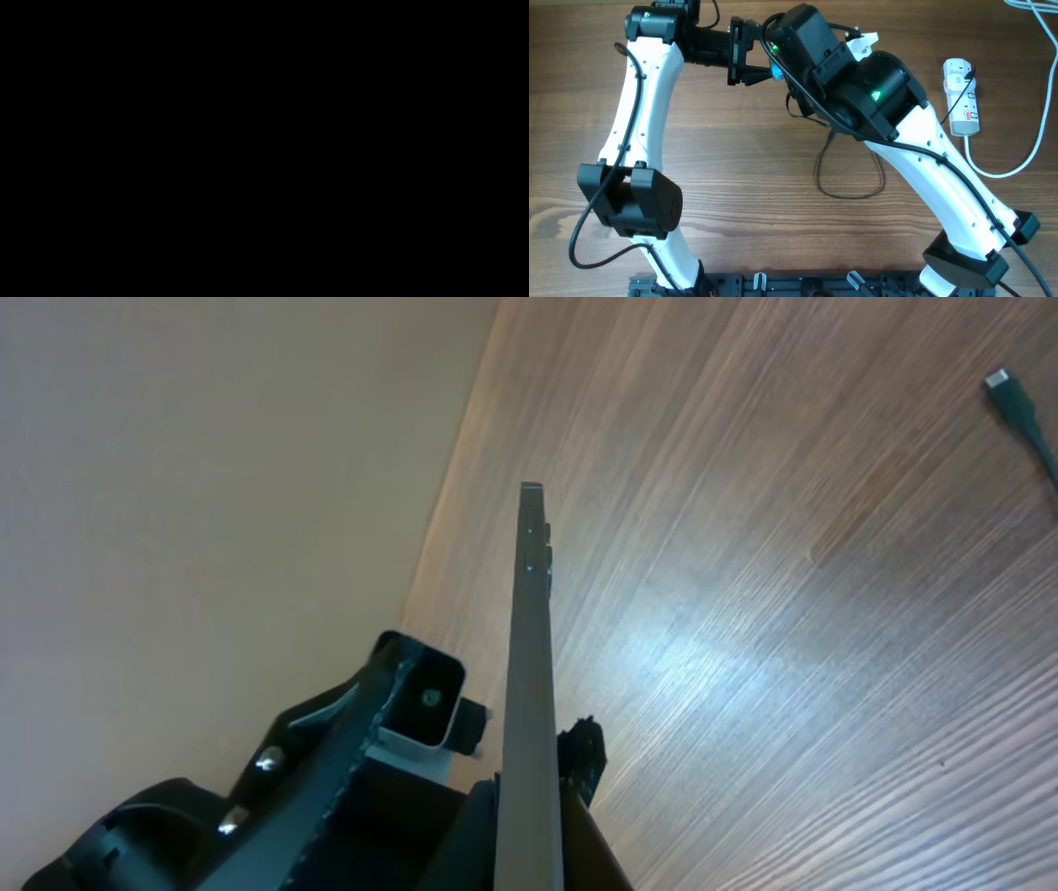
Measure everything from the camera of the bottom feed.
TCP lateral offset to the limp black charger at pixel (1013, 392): 26.8 cm right
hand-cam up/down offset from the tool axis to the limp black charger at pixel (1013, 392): 4.9 cm up
